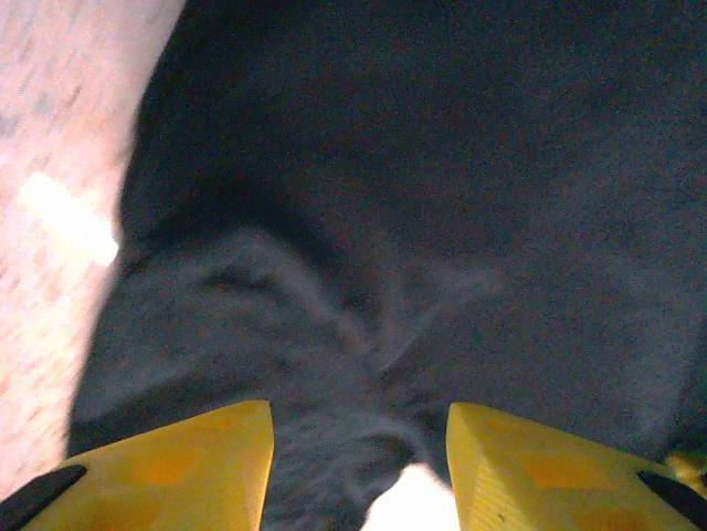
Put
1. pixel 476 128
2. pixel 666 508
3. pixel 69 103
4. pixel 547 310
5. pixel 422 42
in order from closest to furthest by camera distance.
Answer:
1. pixel 666 508
2. pixel 69 103
3. pixel 422 42
4. pixel 476 128
5. pixel 547 310

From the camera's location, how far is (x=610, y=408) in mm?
323

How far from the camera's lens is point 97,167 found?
0.12m

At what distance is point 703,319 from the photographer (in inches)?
11.80

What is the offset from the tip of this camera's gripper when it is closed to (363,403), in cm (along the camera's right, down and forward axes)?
(0.4, 3.5, 12.2)

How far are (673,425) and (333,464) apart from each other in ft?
1.08

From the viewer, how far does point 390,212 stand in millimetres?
160

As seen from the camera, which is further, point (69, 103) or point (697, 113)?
point (697, 113)

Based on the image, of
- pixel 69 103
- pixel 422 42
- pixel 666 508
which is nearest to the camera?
pixel 666 508

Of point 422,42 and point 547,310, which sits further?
point 547,310

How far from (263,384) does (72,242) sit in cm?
9.3

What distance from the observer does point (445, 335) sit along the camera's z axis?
0.684 feet

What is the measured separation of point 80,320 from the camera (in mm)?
144

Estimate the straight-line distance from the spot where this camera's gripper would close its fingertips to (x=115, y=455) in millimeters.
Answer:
47

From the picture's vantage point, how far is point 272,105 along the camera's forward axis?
5.01 inches

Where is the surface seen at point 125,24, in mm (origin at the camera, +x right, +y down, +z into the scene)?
(-56, -59, 105)

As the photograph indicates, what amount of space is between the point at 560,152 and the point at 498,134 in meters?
0.03

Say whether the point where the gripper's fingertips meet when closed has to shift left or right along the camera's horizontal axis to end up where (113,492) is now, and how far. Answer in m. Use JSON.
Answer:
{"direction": "left", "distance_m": 0.034}

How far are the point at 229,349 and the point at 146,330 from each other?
0.03 m

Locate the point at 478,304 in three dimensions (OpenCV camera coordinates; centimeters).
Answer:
(6.0, 1.9, 20.6)

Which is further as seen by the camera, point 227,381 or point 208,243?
point 227,381

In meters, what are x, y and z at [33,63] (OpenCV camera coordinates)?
(-0.078, -0.049, 0.103)

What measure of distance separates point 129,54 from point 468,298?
0.529 ft

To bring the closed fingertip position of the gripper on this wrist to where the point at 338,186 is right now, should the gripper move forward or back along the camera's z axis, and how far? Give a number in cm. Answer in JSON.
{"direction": "forward", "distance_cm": 5.5}

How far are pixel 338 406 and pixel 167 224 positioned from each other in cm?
12.3

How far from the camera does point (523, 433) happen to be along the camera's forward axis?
0.07 meters

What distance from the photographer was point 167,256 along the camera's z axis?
13.9 cm
